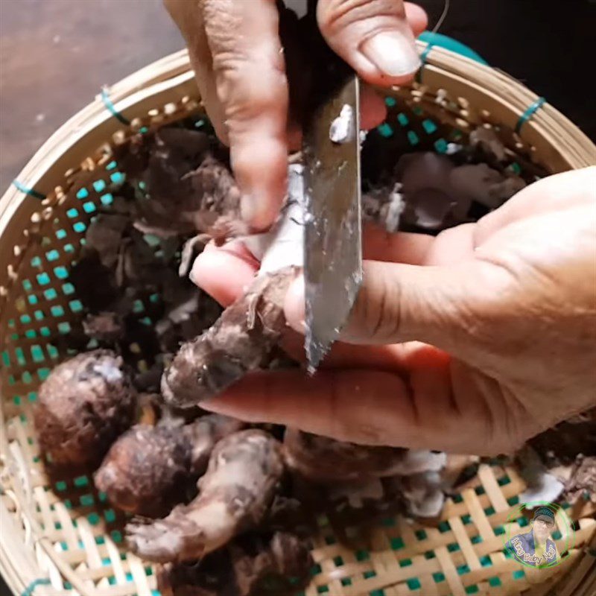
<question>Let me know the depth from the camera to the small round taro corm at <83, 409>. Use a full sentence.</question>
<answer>In this image, the depth of the small round taro corm at <83, 409> is roughly 41.6 cm.</answer>
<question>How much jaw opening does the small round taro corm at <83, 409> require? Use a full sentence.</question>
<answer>Side to side, the width of the small round taro corm at <83, 409> is about 3.3 cm.</answer>
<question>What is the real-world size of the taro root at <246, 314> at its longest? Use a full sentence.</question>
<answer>The span of the taro root at <246, 314> along its longest direction is 7.5 cm.</answer>
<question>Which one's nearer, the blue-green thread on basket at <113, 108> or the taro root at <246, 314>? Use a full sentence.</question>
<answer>When the blue-green thread on basket at <113, 108> and the taro root at <246, 314> are compared by distance to the camera, the closer is the taro root.</answer>
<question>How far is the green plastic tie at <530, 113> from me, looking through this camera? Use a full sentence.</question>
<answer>Seen from the camera, the green plastic tie at <530, 113> lies at a depth of 41.6 cm.</answer>
